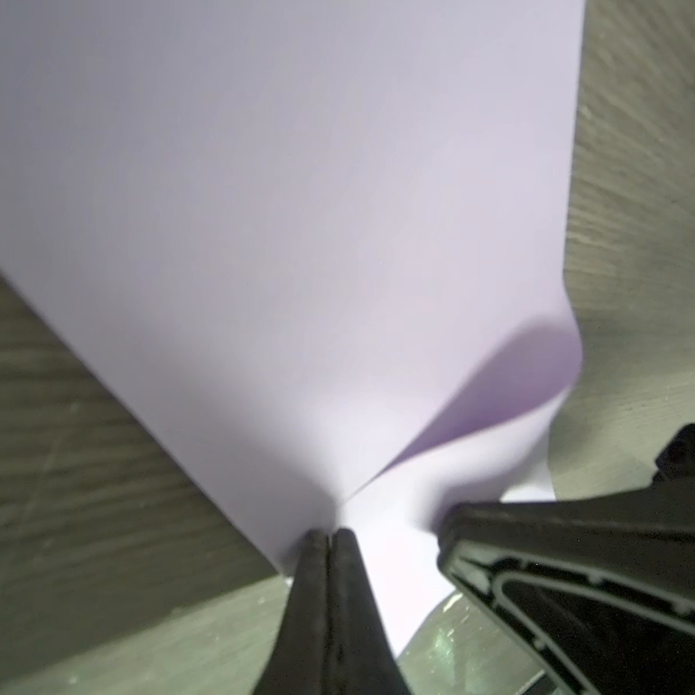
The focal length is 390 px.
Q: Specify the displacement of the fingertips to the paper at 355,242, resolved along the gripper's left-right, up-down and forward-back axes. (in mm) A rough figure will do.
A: 6 millimetres right / 71 millimetres up / 3 millimetres forward
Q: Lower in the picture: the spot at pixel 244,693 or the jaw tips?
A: the spot at pixel 244,693
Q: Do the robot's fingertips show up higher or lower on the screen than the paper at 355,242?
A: lower
